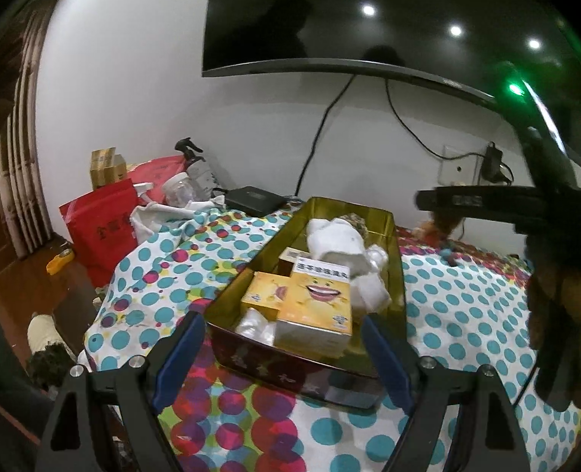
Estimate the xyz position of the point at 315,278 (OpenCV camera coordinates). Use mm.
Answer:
(21, 35, 189)

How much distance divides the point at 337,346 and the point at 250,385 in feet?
0.27

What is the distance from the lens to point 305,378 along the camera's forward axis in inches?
5.57

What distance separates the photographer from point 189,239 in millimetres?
356

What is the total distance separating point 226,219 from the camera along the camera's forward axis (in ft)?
1.38

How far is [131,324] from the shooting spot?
0.20 m

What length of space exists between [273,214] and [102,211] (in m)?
0.33

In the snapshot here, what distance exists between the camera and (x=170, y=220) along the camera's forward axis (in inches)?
16.61

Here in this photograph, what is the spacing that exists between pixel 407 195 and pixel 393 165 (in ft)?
0.23

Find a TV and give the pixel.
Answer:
(363, 31)

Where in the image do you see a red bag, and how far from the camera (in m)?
[104, 229], 0.307 m

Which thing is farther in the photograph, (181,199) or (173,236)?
(181,199)

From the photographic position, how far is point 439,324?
227 millimetres

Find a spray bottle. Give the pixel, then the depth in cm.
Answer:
(195, 168), 51.1 cm

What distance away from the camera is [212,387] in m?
0.15

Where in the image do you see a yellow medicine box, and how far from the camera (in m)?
(319,298), 0.167 m

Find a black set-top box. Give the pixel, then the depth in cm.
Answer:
[254, 199], 48.8 cm

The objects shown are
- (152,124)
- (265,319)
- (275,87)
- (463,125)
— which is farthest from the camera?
(152,124)

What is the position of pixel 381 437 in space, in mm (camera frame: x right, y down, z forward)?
(72, 152, 117)

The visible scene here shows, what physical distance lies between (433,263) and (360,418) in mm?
304

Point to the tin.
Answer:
(395, 277)

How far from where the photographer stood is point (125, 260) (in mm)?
311
